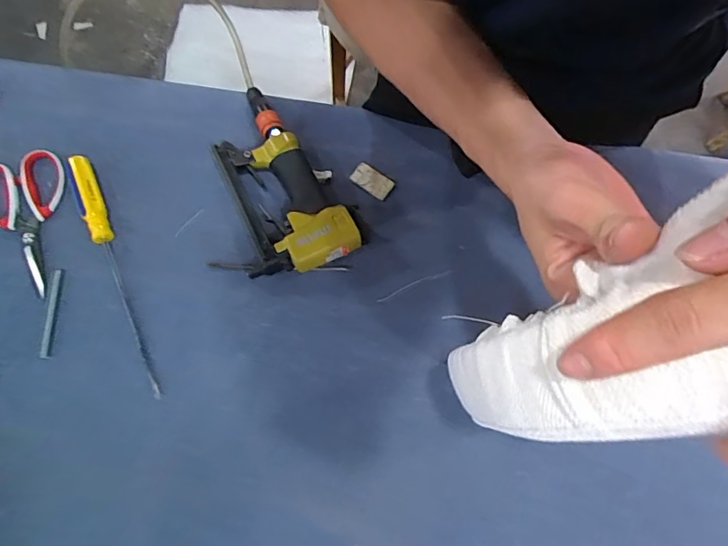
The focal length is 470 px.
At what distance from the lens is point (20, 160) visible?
60.6 cm

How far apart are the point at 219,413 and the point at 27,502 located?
0.199 meters

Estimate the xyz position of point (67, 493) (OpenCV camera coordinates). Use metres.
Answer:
(-0.298, 0.221, 0.461)

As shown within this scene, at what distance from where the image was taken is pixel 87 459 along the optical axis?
473mm

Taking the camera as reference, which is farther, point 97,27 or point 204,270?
point 97,27

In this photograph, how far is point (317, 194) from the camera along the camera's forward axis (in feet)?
1.823

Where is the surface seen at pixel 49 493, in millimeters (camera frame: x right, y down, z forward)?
(-315, 221, 459)

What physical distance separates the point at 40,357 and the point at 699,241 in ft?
1.962

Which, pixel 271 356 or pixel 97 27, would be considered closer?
pixel 271 356

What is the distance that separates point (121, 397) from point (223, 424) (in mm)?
110

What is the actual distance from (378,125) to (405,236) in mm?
152

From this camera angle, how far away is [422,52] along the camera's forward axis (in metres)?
0.348

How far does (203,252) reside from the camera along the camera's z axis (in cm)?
54.5

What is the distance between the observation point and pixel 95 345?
0.507 m

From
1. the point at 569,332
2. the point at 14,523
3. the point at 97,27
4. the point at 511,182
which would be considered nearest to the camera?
the point at 569,332

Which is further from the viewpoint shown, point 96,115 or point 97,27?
point 97,27

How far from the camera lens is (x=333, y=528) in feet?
1.515

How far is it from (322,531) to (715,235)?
43.4cm

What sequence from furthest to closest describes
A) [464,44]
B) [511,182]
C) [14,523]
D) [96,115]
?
1. [96,115]
2. [14,523]
3. [464,44]
4. [511,182]

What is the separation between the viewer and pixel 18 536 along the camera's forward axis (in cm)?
44.2

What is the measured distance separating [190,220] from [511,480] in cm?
46.4

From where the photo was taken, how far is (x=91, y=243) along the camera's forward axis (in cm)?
56.3

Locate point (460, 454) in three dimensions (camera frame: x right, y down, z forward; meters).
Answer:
(0.099, 0.189, 0.495)
